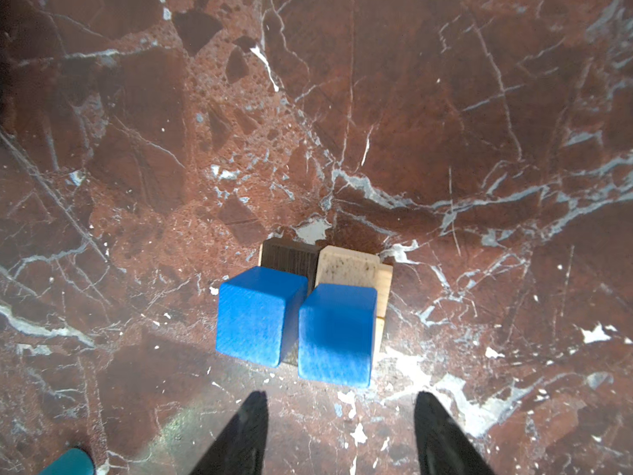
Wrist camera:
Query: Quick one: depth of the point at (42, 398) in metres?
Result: Maybe 0.258 metres.
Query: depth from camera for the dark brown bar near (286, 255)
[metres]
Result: That's 0.148 metres.
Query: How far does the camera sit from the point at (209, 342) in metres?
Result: It's about 0.205 metres away.
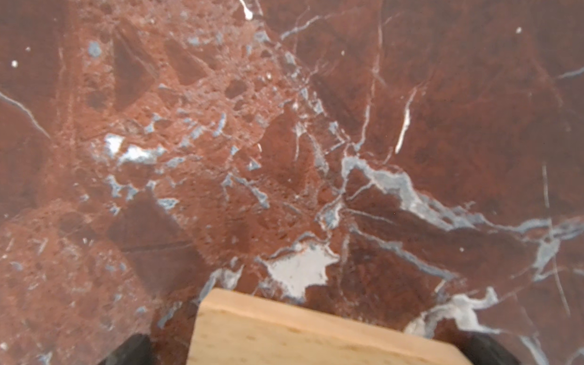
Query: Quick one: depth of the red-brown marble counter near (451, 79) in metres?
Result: Maybe 0.099 metres.
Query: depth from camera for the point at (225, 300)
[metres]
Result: That's 0.091 metres.
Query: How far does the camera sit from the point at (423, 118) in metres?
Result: It's about 0.099 metres away.
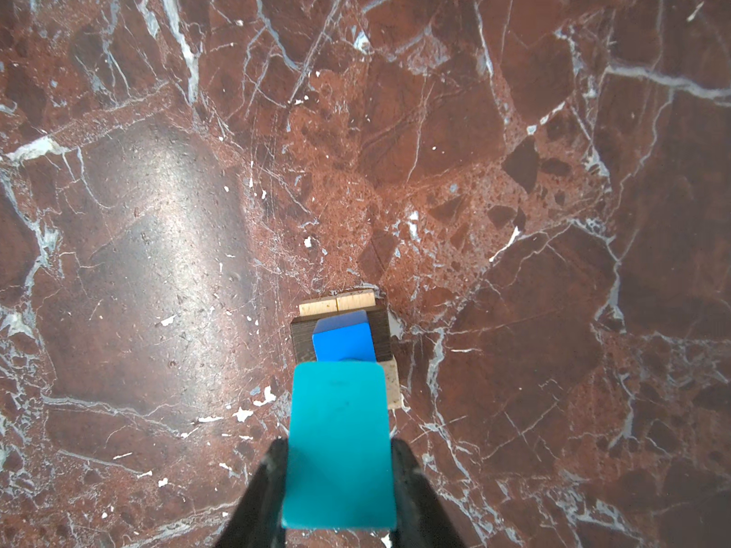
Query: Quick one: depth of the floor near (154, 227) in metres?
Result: Maybe 0.201 metres.
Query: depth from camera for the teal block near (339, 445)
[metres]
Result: That's 0.087 metres.
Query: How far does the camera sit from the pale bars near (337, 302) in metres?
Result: It's about 0.200 metres away.
